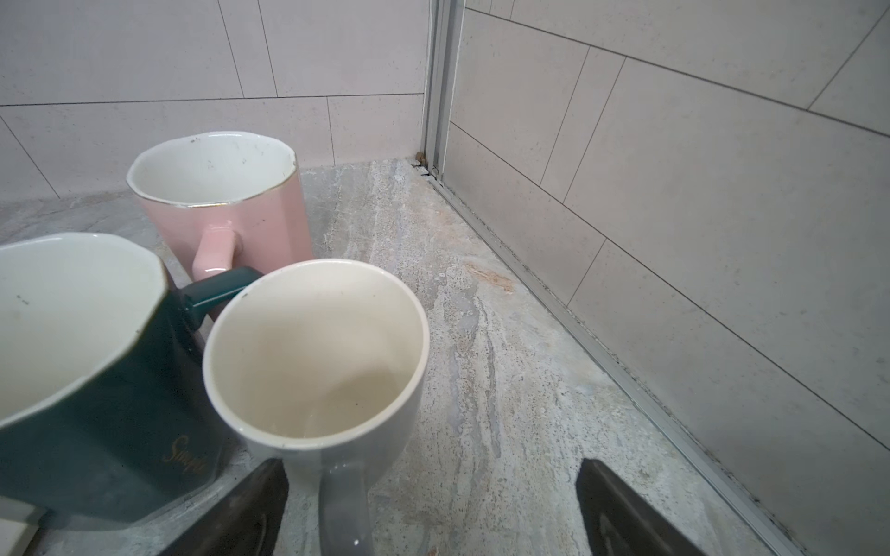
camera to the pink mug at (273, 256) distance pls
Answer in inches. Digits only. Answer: 6.7
